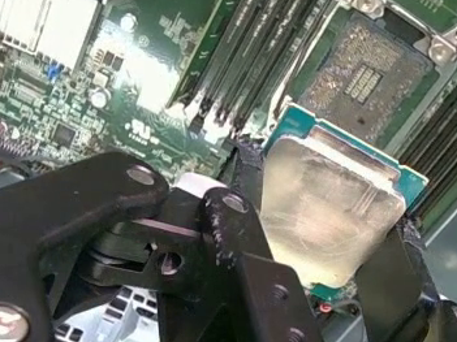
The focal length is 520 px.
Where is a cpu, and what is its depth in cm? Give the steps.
Location: (331, 211)
Edge pixels: (263, 171), (380, 241)
Apparent size = sqrt((380 - 263)**2 + (241 - 171)**2) = 136 px
Actual size ~ 4.0 cm
Distance = focal length * actual size / apparent size = 520 * 4.0 / 136 = 15.3 cm
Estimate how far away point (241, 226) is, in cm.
10.6
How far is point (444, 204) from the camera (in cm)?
31.9
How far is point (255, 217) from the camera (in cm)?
11.2
